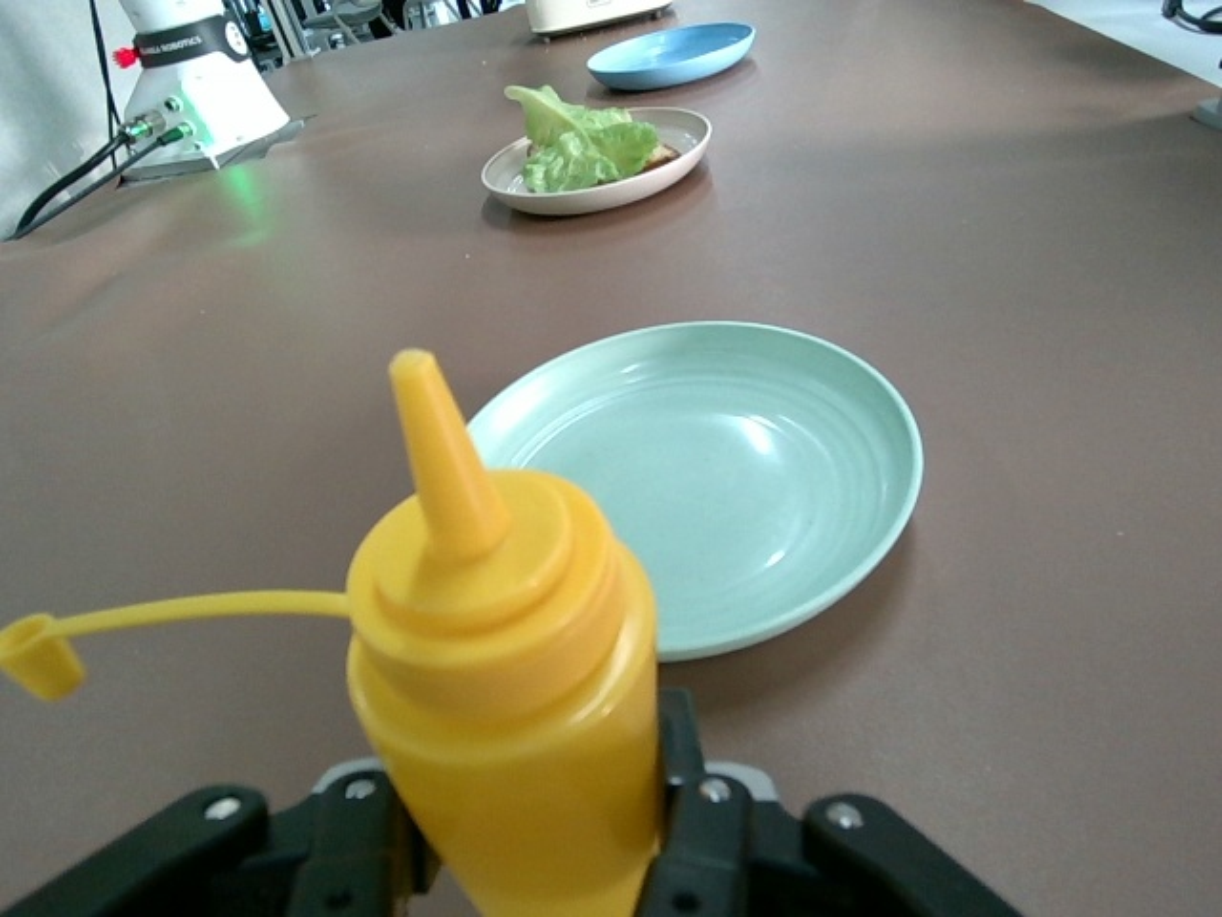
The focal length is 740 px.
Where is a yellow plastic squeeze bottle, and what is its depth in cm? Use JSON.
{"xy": [503, 660], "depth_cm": 8.7}
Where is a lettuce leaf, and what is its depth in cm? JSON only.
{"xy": [587, 148], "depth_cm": 59.2}
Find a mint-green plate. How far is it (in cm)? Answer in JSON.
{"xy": [749, 457], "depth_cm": 32.8}
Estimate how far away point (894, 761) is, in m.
0.219
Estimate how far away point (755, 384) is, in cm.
36.0
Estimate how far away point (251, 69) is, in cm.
100.2
